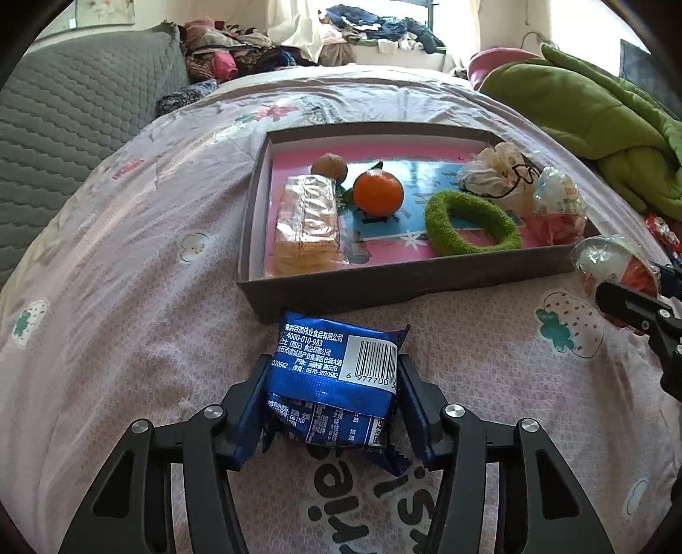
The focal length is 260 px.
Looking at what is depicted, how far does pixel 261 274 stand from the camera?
149 mm

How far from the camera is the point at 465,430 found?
6.6 centimetres

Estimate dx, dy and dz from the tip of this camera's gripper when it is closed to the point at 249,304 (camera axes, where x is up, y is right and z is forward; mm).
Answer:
(28, -47, 6)

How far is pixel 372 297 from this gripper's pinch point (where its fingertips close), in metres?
0.039

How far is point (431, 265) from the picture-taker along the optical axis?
131 millimetres

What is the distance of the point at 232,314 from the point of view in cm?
14.6

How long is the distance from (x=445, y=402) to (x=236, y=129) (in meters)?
0.443

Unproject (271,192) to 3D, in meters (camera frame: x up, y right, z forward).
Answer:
(0.090, -0.059, 0.221)

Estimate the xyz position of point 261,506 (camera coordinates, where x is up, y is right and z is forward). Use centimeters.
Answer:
(-9.5, -3.4, 8.4)

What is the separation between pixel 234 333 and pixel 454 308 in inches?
5.01

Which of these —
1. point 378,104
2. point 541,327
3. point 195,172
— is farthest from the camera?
point 378,104

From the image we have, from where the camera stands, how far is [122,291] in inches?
5.91

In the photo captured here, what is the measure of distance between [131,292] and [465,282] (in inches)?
8.93

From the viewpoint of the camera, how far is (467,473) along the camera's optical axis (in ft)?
0.162

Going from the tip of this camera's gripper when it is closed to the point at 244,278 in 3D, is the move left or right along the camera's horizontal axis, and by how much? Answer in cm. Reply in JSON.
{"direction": "left", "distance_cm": 4.8}

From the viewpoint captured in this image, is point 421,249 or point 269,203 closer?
point 421,249

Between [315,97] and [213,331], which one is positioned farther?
[315,97]

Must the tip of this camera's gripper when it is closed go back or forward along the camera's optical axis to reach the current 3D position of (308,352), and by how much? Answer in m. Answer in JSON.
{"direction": "back", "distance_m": 0.026}

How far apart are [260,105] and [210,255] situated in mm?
445

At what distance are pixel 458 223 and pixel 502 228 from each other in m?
0.037

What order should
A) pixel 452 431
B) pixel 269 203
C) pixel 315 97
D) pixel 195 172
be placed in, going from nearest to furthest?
pixel 452 431 < pixel 269 203 < pixel 195 172 < pixel 315 97

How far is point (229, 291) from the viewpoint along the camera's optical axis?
0.512ft

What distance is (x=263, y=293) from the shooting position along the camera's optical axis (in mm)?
131

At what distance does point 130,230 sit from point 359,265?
0.762 feet

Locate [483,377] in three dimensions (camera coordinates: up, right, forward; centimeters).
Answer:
(-4.4, 7.5, 11.5)

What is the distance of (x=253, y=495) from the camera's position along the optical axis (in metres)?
0.087
